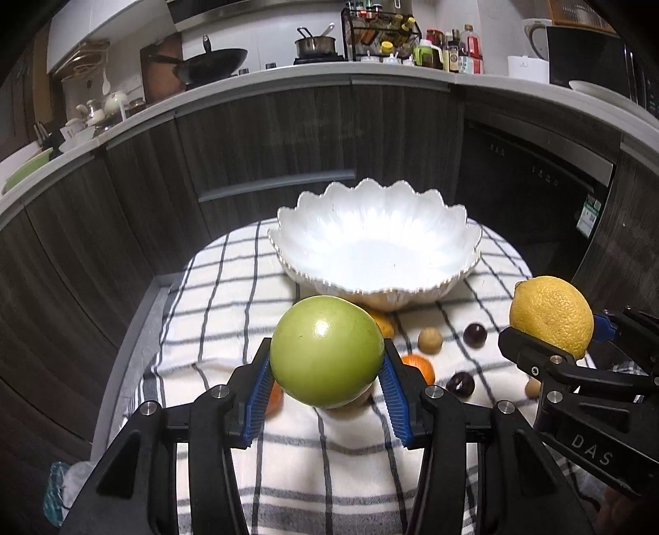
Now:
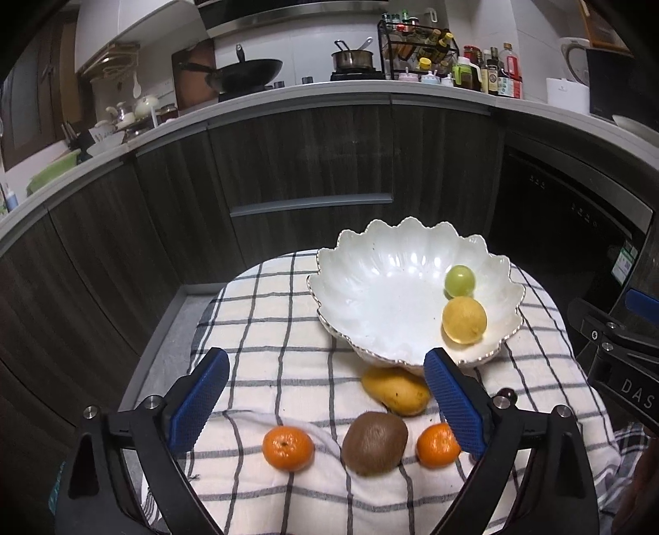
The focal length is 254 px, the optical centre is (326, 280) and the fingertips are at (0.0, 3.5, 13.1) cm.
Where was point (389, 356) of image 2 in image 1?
[347, 287]
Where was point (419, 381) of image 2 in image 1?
[378, 315]
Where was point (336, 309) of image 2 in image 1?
[298, 260]
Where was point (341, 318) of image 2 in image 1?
[303, 266]
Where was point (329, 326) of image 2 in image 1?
[289, 266]
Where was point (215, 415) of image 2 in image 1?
[185, 369]
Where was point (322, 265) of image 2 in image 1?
[283, 223]
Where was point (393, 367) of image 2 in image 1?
[354, 303]
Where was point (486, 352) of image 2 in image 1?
[444, 280]
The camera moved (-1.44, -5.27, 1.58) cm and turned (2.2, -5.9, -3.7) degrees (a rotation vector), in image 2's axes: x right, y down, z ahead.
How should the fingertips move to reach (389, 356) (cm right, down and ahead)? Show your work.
In image 1: (347, 287)
Lens distortion: too large to triangulate
Depth ≈ 28.5 cm
Right of the camera ≈ 7.4 cm
Down from the camera ≈ 9.1 cm
From the fingertips = (right, down, depth) - fingertips = (7.4, 9.1, 28.5) - (0.0, 3.5, 13.1) = (7.4, 5.6, 15.4) cm
Between the fingers? no
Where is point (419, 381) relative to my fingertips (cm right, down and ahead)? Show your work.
In image 1: (378, 315)
Lens distortion: too large to triangulate
Depth ≈ 23.0 cm
Right of the camera ≈ 9.3 cm
Down from the camera ≈ 10.3 cm
From the fingertips = (right, down, depth) - fingertips = (9.3, 10.3, 23.0) - (0.0, 3.5, 13.1) = (9.3, 6.8, 9.9) cm
Between the fingers? no
